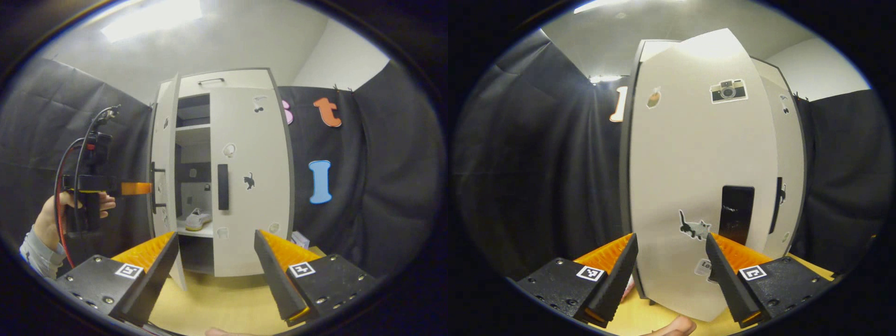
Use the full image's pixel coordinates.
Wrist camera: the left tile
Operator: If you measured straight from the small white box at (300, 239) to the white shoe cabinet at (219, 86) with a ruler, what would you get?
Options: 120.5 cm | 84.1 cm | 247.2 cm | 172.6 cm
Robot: 84.1 cm
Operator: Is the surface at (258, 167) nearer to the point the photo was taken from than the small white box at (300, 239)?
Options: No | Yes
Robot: Yes
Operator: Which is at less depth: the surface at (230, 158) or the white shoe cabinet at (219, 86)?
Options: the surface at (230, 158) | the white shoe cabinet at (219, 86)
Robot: the surface at (230, 158)
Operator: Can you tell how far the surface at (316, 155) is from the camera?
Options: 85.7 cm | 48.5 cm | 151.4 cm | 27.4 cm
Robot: 85.7 cm
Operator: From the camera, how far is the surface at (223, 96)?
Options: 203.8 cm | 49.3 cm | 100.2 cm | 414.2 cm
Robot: 49.3 cm
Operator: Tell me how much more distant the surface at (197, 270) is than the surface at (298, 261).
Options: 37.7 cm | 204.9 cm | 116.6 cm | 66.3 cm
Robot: 37.7 cm
